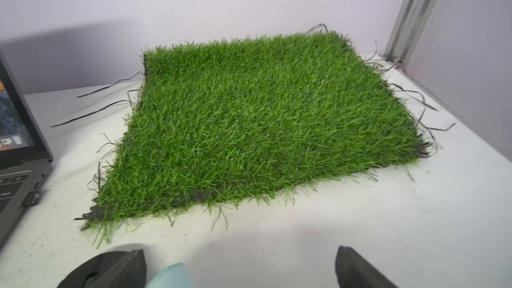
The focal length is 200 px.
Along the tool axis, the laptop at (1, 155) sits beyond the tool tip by 5 in.
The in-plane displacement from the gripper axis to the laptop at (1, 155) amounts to 11 in to the left and 1 in down.
